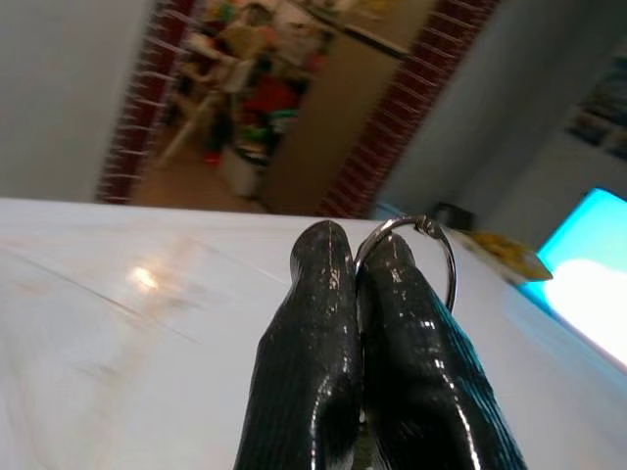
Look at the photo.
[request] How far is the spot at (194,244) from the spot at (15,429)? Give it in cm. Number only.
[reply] 18.6
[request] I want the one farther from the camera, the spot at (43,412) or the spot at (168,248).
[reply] spot at (168,248)
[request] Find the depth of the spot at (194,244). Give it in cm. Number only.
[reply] 33.1
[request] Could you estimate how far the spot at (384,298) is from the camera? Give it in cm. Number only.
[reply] 7.0
